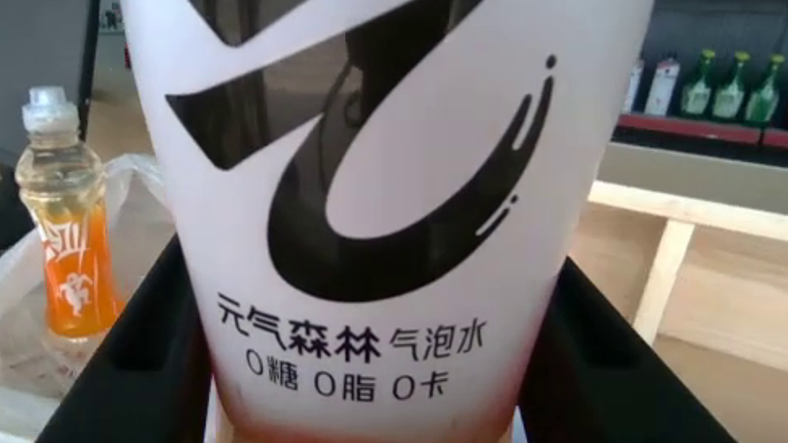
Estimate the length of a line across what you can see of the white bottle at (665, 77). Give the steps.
Real size ≈ 19.4 cm
Opposite edges: (654, 114), (672, 54)
Apparent size = √((672 - 654)² + (114 - 54)²) = 63 px
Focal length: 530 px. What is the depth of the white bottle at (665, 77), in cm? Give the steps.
Distance = focal length · real size / apparent size = 530 · 19.4 / 63 = 163.2 cm
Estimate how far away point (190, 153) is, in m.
0.07
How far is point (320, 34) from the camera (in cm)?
5.2
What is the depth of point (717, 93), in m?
1.62
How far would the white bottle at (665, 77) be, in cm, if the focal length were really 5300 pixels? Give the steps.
Distance = focal length · real size / apparent size = 5300 · 19.4 / 63 = 1632.1 cm
